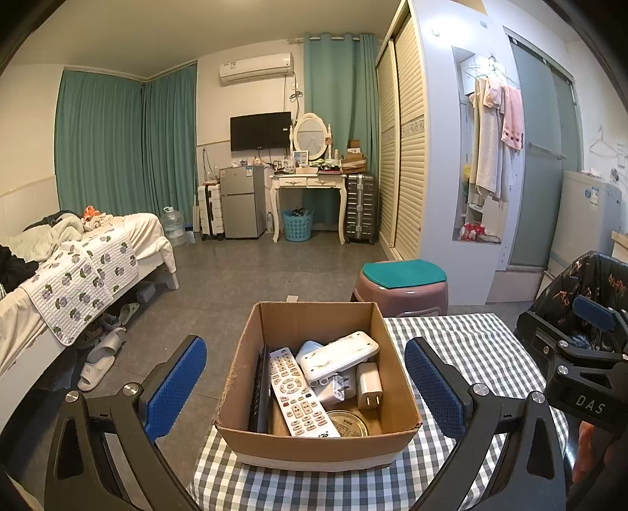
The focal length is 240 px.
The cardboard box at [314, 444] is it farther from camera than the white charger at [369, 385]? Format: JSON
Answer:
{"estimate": false}
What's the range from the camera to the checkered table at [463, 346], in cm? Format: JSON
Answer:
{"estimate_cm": 39}
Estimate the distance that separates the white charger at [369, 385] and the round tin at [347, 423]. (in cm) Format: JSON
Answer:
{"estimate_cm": 6}
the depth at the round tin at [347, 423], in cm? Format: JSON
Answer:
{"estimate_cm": 25}
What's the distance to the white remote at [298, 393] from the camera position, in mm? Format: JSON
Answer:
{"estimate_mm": 288}
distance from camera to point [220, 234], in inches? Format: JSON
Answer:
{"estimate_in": 109}
